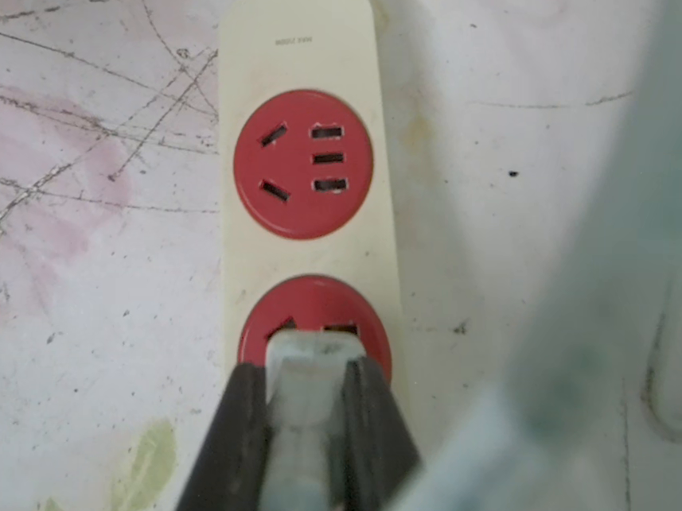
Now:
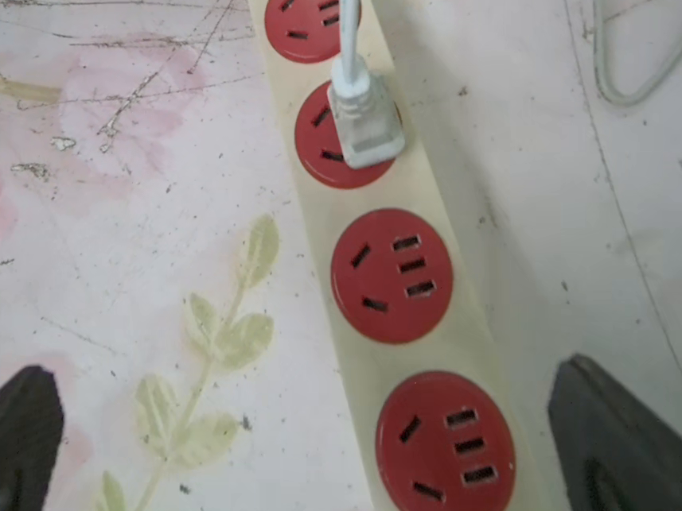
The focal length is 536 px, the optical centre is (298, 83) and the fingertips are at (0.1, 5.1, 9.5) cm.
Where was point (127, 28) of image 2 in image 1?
[46, 87]
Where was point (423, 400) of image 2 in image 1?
out of view
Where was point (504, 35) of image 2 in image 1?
[533, 261]
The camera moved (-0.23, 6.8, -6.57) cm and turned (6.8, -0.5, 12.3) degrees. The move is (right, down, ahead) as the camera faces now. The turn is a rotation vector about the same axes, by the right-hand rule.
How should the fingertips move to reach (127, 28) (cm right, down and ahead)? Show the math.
Match in image 1: (46, 87)
Lens distortion: small
Without the rotation = (46, 87) rotated by (-6.8, 0.5, -12.3) degrees = (62, 204)
Parallax in y = 204 − 28 = 176 px
Pixels from centre = 204 − 83 = 121 px
Depth = (focal length × move down − pixels from centre × move ahead) ÷ parallax = (536 × 6.8 − 121 × (-6.57)) ÷ 176 = (3644.8 − (-794.97)) ÷ 176 = 4439.77 ÷ 176 = 25.2 cm
Right of the camera ≈ -8.0 cm
Down from the camera ≈ -2.4 cm
Offset = (right, down, depth) − fingertips = (-8.0, -2.4, 25.2) − (0.1, 5.1, 9.5) = (-8.1, -7.5, 15.7) cm
Between the fingers? no
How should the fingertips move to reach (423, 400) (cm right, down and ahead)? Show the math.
Match in image 1: out of view, so can't triangulate
Depth by eye ≈ 15.3 cm
Right of the camera ≈ 3.6 cm
Down from the camera ≈ 8.5 cm
Offset = (right, down, depth) − fingertips = (3.6, 8.5, 15.3) − (0.1, 5.1, 9.5) = (3.5, 3.4, 5.8) cm
Between the fingers? no
